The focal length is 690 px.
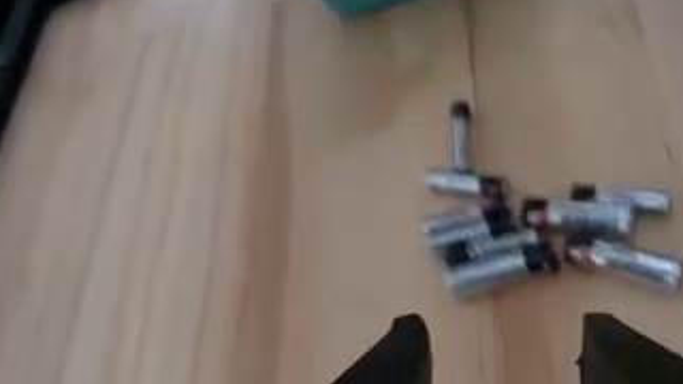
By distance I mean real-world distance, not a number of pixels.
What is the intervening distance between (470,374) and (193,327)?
0.528ft

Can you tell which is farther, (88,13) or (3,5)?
(3,5)

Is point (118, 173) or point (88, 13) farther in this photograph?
point (88, 13)

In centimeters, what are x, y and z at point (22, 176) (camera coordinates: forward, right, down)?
(54.3, -23.3, -1.1)

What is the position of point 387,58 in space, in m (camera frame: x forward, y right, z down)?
(0.421, 0.029, -0.080)

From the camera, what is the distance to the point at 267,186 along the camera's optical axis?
40.9 centimetres

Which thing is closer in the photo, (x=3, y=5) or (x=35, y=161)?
(x=35, y=161)

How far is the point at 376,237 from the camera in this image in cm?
34.9

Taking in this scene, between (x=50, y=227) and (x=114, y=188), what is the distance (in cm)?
5.3

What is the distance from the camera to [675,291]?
0.850 feet

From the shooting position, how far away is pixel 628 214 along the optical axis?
0.281 metres

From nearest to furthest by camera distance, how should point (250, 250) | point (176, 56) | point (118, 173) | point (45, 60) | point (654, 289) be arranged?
point (654, 289) < point (250, 250) < point (118, 173) < point (176, 56) < point (45, 60)

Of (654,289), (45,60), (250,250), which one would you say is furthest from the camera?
(45,60)

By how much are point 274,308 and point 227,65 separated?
0.678ft

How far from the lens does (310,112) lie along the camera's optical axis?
427mm

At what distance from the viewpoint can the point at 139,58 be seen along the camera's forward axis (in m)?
0.556

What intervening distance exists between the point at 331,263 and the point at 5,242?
0.271m

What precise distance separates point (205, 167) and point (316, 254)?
11.9cm

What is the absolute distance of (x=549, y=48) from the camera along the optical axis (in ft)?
1.193

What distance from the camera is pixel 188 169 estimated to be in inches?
17.82

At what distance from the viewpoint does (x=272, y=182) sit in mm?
409

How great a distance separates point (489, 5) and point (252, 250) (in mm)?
196

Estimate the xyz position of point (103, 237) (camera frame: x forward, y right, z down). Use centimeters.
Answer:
(45.4, -14.7, 2.9)
